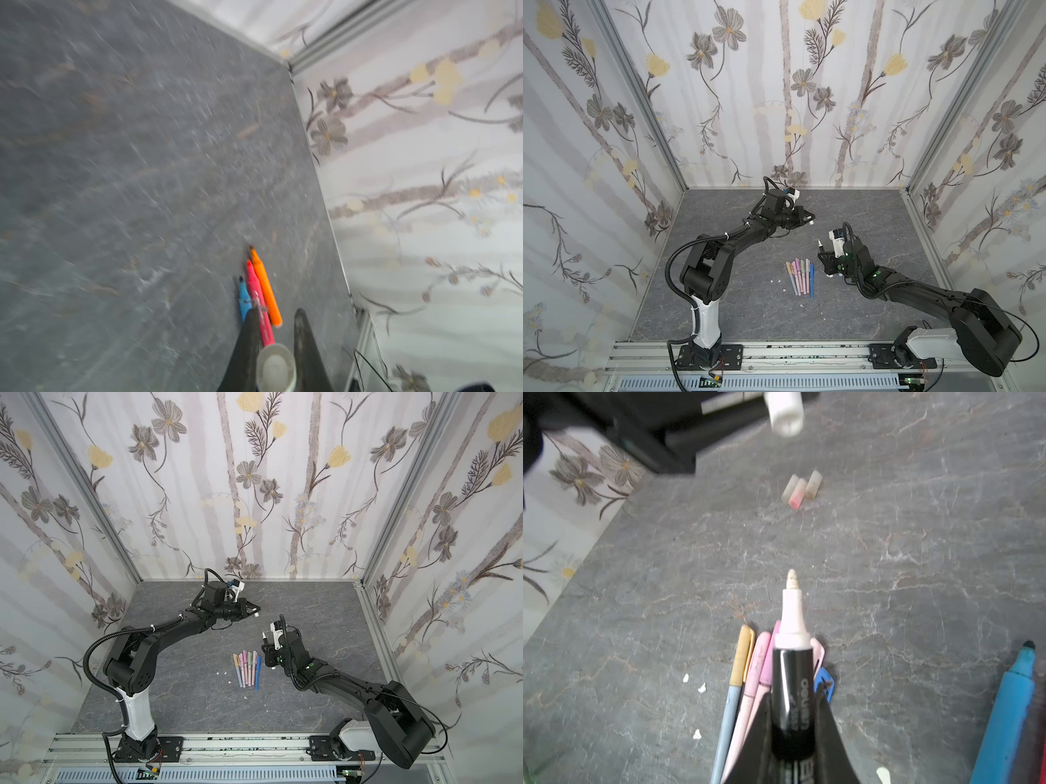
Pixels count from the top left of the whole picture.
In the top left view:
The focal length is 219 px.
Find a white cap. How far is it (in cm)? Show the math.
Position in the image: (275, 369)
Edges: (256, 367), (295, 367)
Span in the image = 295 - 256 = 39 px
True span: about 1.1 cm
Distance from the camera = focal length * true span / span in the image = 219 * 1.1 / 39 = 6.2 cm
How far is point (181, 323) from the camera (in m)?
0.22
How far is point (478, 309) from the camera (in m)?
0.54
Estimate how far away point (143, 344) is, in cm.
19.2
